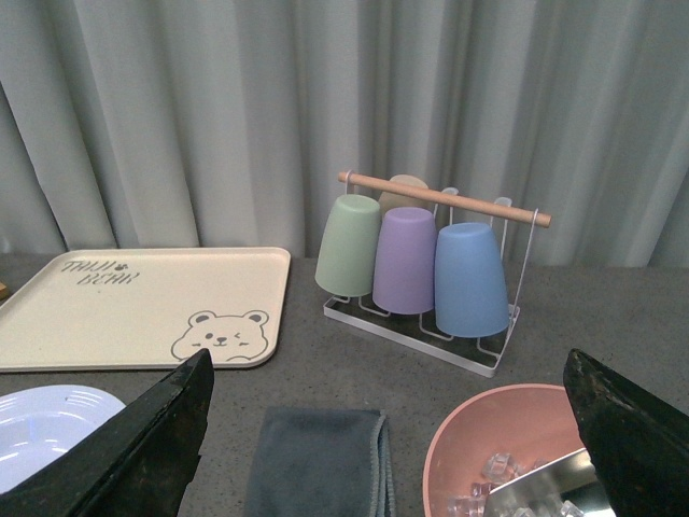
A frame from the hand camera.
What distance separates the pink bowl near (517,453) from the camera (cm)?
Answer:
34.9 centimeters
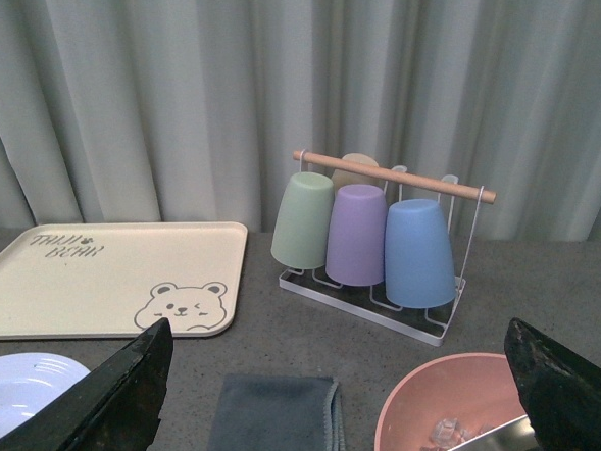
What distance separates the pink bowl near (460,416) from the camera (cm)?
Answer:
34.2 centimeters
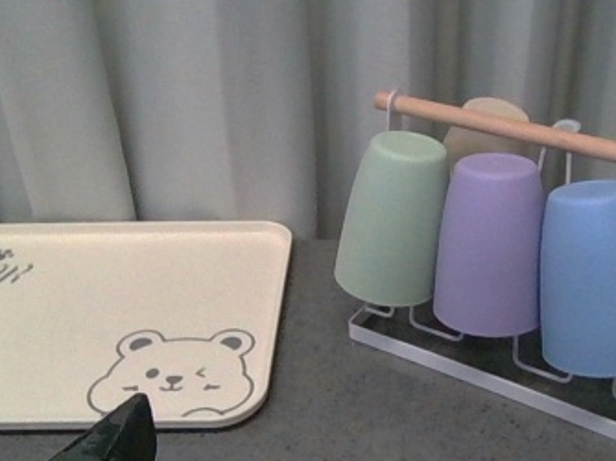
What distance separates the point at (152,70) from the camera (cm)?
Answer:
66.5 centimeters
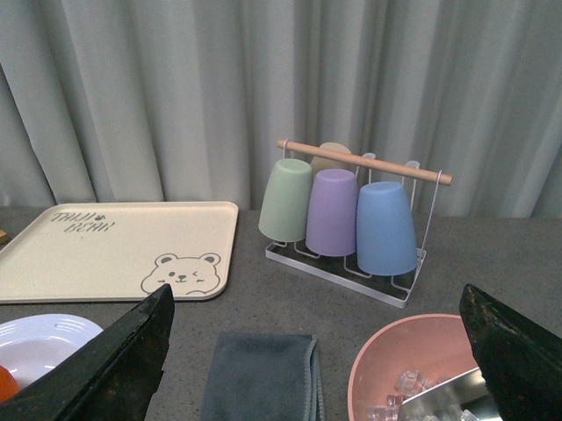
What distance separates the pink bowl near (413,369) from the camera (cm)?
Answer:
34.5 centimeters
